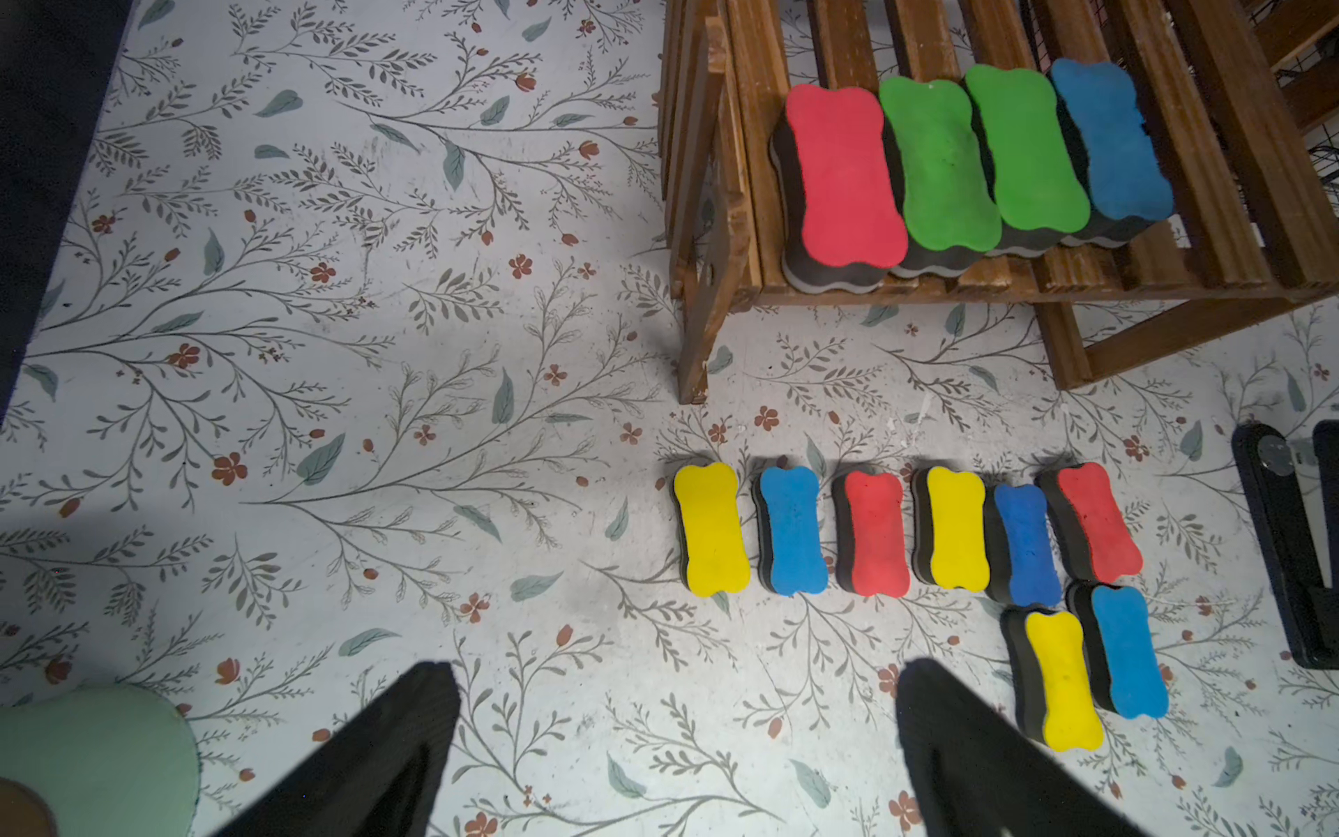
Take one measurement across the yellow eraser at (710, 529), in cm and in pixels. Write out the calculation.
Physical size ≈ 3.4 cm
Edge pixels: (684, 533), (741, 525)
Size in pixels = √((741 − 684)² + (533 − 525)²) = 58 px
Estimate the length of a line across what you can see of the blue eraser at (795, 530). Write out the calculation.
Physical size ≈ 3.6 cm
Edge pixels: (760, 532), (819, 529)
Size in pixels = √((819 − 760)² + (532 − 529)²) = 59 px
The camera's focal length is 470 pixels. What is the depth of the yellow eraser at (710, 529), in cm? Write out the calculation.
Distance from the camera = focal length × physical size ÷ size in pixels = 470 × 3.4 ÷ 58 = 27.6 cm
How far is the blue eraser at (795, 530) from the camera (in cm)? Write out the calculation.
Distance from the camera = focal length × physical size ÷ size in pixels = 470 × 3.6 ÷ 59 = 28.7 cm
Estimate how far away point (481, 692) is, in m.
0.262
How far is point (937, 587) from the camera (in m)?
0.304
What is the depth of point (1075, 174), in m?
0.173
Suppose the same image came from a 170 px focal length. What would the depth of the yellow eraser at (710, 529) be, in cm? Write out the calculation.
Distance from the camera = focal length × physical size ÷ size in pixels = 170 × 3.4 ÷ 58 = 10.0 cm
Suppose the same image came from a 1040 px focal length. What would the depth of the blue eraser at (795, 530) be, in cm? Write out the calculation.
Distance from the camera = focal length × physical size ÷ size in pixels = 1040 × 3.6 ÷ 59 = 63.5 cm
